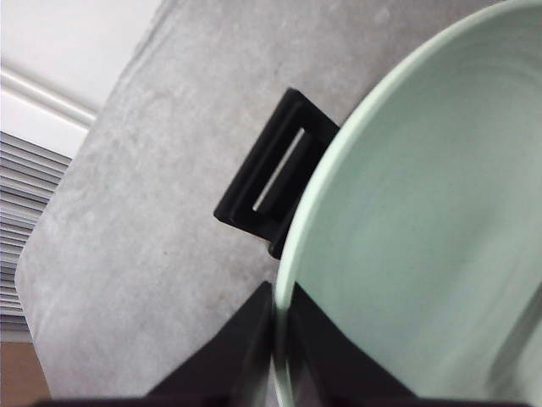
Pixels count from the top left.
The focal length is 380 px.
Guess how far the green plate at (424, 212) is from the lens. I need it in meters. 0.143 m
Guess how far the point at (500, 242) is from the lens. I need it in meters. 0.167 m
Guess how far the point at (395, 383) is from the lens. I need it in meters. 0.070 m
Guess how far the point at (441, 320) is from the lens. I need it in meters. 0.165 m
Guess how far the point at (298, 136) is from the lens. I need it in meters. 0.327 m
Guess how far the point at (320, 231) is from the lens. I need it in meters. 0.118 m
